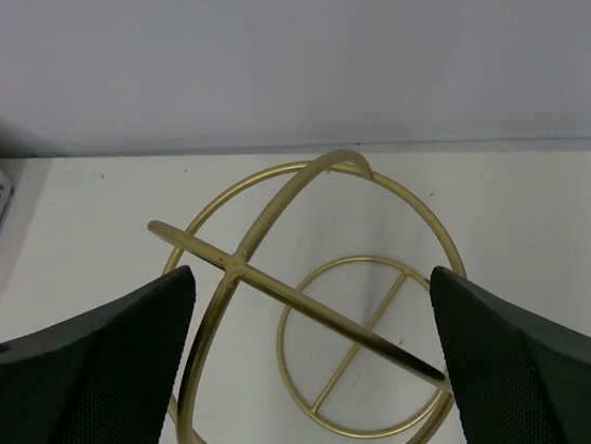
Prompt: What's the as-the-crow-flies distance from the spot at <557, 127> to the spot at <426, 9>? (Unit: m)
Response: 0.178 metres.

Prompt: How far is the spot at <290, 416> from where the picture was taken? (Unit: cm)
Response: 33.6 centimetres.

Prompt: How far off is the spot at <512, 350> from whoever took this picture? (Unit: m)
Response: 0.085 metres.

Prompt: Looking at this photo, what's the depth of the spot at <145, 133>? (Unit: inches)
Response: 18.0 inches.

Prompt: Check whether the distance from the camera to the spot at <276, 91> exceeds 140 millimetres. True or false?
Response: True.

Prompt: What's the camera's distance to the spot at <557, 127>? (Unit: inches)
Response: 13.7 inches.

